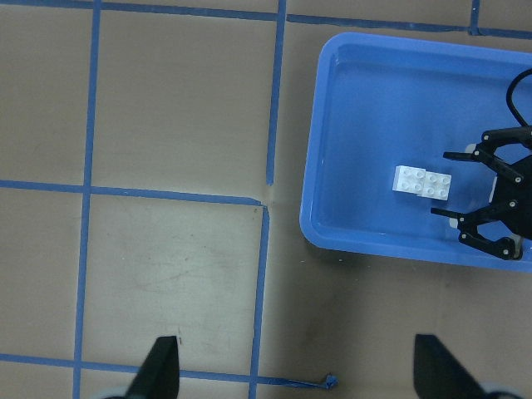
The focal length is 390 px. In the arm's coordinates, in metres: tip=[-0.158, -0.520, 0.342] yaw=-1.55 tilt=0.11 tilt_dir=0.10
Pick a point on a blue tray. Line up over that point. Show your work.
Blue tray: at (400, 101)
Spot straight below the gripper: (282, 243)
Gap right in the picture ~ 0.157 m
Gap up in the picture ~ 0.181 m
Picture right, in the arm's axes = (cos(yaw), sin(yaw)) = (cos(-1.55), sin(-1.55)) = (0.021, -1.000)
Picture up, in the arm's axes = (-sin(yaw), cos(yaw)) = (1.000, 0.021)
Move = gap right * picture right + gap up * picture up = 0.157 * (0.021, -1.000) + 0.181 * (1.000, 0.021) = (0.184, -0.153) m
Goal = tip + move = (-0.158, -0.520) + (0.184, -0.153) = (0.026, -0.673) m
Distance to move = sqrt(0.184**2 + (-0.153)**2) = 0.239 m
Lined up to begin with (within 0.02 m)? 0.239 >= 0.02, so no
